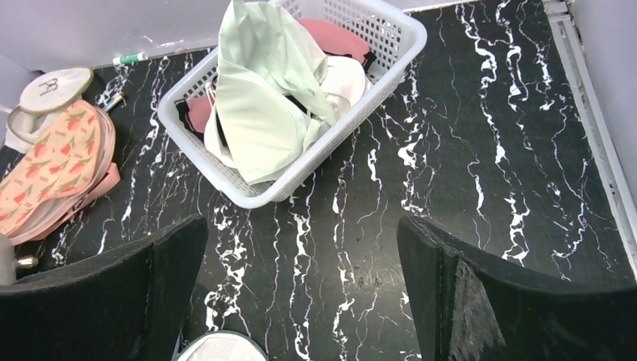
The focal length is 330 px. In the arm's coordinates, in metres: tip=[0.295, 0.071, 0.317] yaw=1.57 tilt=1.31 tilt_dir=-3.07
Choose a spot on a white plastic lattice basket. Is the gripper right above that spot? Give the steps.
White plastic lattice basket: pixel (394, 34)
Spot straight below the gripper: (370, 290)
Error right in the picture ≈ 0.071 m
Error up in the picture ≈ 0.344 m
Picture right, in the arm's axes = (cos(yaw), sin(yaw)) = (cos(1.57), sin(1.57)) = (0.001, 1.000)
Picture up, in the arm's axes = (-sin(yaw), cos(yaw)) = (-1.000, 0.001)
Move = error right × picture right + error up × picture up = 0.071 × (0.001, 1.000) + 0.344 × (-1.000, 0.001) = (-0.344, 0.071) m
New position = tip + move = (0.295, 0.071) + (-0.344, 0.071) = (-0.049, 0.142) m
Length of the move = √((-0.344)² + 0.071²) = 0.351 m
Lined up (within 0.02 m)? 0.351 ≥ 0.02, so no
